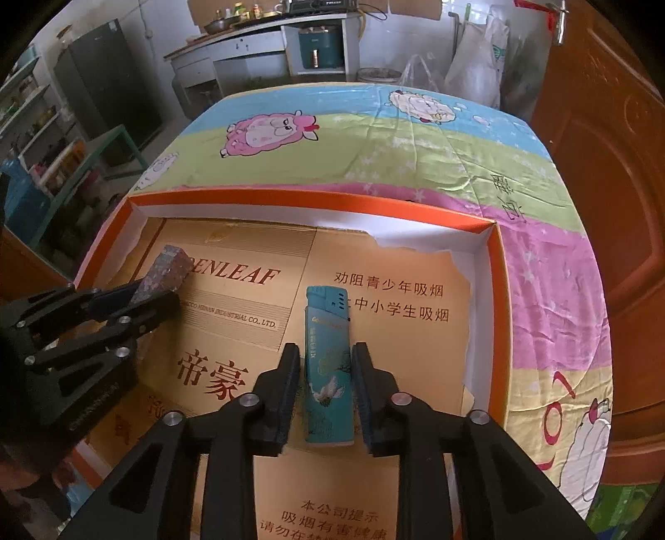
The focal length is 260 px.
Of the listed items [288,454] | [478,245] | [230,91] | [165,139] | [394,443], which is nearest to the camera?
[394,443]

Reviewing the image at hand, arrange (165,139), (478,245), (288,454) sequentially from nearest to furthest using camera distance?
1. (288,454)
2. (478,245)
3. (165,139)

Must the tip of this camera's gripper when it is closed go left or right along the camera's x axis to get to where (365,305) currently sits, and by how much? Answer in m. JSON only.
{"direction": "right", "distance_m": 0.020}

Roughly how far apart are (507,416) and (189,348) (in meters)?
0.172

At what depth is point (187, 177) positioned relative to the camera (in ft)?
0.756

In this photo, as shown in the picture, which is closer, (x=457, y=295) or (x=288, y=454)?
(x=288, y=454)

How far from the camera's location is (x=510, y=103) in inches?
30.28

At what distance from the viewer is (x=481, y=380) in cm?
10.8

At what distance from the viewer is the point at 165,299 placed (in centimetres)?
13.8

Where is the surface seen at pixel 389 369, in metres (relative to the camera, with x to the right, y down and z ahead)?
(0.031, 0.043, 0.123)

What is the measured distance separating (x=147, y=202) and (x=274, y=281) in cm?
15.3

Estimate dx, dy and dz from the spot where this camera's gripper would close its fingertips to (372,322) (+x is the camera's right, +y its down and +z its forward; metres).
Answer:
(0.023, -0.016, 0.006)

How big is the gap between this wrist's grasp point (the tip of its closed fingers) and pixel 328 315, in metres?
0.021

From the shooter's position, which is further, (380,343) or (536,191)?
(536,191)

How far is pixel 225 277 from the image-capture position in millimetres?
160

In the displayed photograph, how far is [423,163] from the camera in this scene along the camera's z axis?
0.201 metres

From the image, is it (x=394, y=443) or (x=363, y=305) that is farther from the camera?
(x=363, y=305)

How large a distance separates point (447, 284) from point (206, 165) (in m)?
0.258

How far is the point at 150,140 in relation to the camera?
175.7 centimetres

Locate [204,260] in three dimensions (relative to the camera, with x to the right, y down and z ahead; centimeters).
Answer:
(-8.9, -1.8, 17.0)

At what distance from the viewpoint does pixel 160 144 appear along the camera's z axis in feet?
5.407

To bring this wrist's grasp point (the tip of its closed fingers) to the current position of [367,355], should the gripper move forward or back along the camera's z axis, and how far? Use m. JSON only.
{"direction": "back", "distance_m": 0.022}

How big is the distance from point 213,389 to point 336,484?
8.3 cm

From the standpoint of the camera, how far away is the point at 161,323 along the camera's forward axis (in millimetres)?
146

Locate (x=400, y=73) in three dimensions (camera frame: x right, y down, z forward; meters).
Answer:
(0.466, -1.346, 1.176)

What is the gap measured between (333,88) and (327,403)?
1.311ft

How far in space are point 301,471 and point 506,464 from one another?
0.097 m
